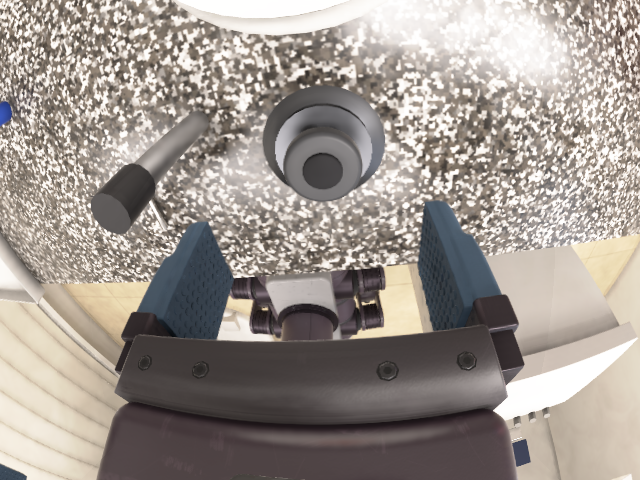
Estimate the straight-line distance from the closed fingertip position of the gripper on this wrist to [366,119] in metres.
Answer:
0.13

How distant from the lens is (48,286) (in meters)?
1.78

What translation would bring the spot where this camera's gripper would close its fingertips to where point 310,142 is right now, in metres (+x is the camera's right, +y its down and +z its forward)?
(-0.005, -0.066, 0.057)

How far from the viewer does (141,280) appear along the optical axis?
1.188 ft

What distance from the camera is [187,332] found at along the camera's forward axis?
99 mm

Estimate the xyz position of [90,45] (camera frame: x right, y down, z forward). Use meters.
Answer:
(-0.198, -0.167, 0.164)

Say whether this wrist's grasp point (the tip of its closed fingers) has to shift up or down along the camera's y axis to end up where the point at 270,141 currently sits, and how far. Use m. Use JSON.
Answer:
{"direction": "up", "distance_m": 0.082}

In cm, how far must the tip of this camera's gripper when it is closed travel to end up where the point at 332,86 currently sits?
13.7

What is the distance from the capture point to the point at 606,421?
1.52 m

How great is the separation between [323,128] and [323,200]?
0.05 meters

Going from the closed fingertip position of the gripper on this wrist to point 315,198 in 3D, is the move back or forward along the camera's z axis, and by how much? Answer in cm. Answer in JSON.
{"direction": "forward", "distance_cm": 8.6}

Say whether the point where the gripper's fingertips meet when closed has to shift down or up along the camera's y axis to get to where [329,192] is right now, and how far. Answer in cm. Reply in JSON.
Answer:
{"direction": "up", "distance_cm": 3.6}

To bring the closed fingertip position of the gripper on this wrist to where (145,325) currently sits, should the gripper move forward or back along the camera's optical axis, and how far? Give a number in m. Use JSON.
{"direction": "back", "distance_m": 0.050}

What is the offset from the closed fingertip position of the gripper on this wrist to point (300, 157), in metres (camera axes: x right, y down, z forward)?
(-0.012, -0.058, 0.065)

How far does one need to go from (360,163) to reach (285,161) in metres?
0.05

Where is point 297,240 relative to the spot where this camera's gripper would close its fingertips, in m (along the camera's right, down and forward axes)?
(-0.022, -0.002, 0.174)

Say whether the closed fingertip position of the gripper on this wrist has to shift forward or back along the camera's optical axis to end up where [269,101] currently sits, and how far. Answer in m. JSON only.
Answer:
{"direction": "forward", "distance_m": 0.081}

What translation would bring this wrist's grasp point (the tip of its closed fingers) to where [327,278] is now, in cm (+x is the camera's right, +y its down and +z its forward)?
(2.1, 10.2, 67.5)

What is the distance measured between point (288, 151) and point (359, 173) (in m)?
0.05

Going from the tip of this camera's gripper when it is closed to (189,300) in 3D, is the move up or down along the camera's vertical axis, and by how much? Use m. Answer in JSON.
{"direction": "down", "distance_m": 0.020}
